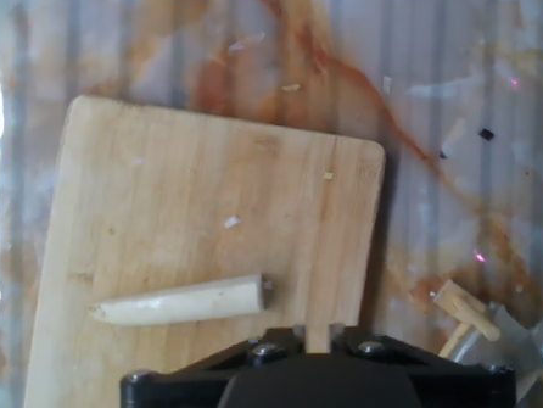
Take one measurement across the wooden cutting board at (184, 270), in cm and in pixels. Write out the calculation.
Real span ~ 23.3 cm
Endpoints: (47, 250), (361, 298)
Apparent span = sqrt((361 - 47)**2 + (298 - 250)**2) = 318 px
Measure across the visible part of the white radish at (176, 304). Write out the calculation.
Real span ~ 2.4 cm
Endpoints: (174, 288), (180, 322)
Apparent span = sqrt((180 - 174)**2 + (322 - 288)**2) = 35 px
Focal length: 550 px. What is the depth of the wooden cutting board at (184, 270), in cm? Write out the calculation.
Depth = focal length * real span / apparent span = 550 * 23.3 / 318 = 40.3 cm
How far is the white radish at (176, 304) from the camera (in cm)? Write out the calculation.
Depth = focal length * real span / apparent span = 550 * 2.4 / 35 = 37.7 cm
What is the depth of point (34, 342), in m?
0.405
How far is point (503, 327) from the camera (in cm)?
39.4
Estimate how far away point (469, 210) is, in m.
0.427
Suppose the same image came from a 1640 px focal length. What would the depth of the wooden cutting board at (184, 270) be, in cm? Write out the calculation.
Depth = focal length * real span / apparent span = 1640 * 23.3 / 318 = 120.2 cm
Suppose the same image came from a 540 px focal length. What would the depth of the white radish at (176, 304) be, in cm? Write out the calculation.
Depth = focal length * real span / apparent span = 540 * 2.4 / 35 = 37.0 cm
